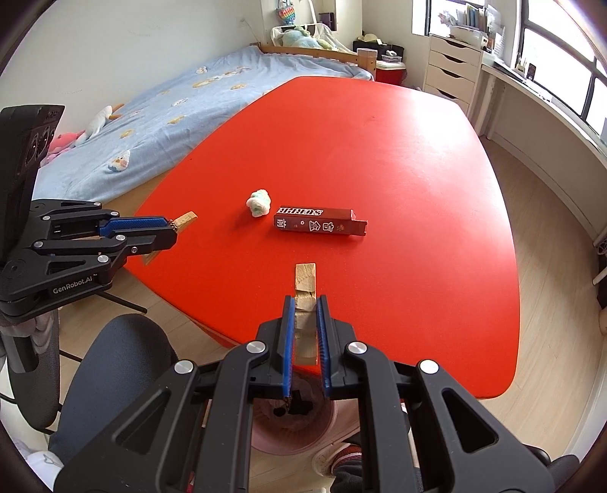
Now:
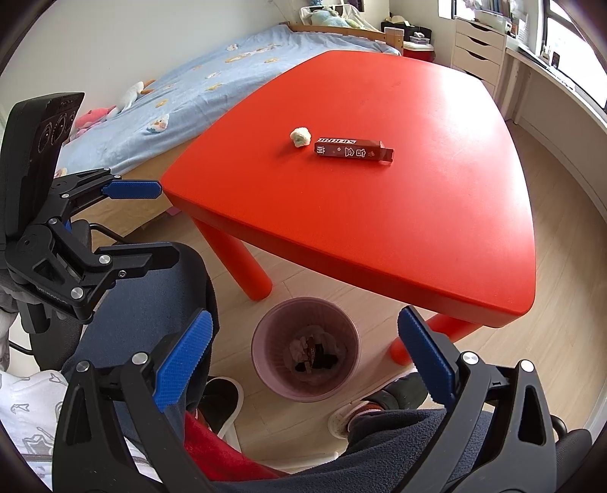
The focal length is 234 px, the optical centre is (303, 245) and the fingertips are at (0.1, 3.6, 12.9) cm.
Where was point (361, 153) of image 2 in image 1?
[328, 227]
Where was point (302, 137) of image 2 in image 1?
[260, 207]
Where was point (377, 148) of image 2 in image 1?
[347, 220]
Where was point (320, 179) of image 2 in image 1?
[281, 264]
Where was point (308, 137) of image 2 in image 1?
[267, 205]
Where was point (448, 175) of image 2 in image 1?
[428, 249]
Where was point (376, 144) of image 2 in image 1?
[346, 216]
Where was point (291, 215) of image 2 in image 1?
[249, 314]
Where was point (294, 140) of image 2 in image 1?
[252, 208]
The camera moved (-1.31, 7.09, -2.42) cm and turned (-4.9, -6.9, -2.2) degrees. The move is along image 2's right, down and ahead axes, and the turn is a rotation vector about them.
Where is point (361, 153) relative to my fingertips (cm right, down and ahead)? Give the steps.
Match in image 1: (328, 227)
Lens distortion: too large to triangulate
Estimated depth ≈ 25.1 cm
Right of the camera ≈ 6.7 cm
Down from the camera ≈ -10.8 cm
Offset = (right, down, depth) − fingertips = (6.7, -10.8, 25.1) − (0.1, 3.6, 12.9) = (6.6, -14.4, 12.2) cm
Between the fingers? no
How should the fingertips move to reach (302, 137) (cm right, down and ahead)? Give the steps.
Match in image 1: (260, 207)
Lens distortion: too large to triangulate
Estimated depth ≈ 27.0 cm
Right of the camera ≈ -0.1 cm
Down from the camera ≈ -13.5 cm
Offset = (right, down, depth) − fingertips = (-0.1, -13.5, 27.0) − (0.1, 3.6, 12.9) = (-0.2, -17.1, 14.1) cm
Between the fingers? no
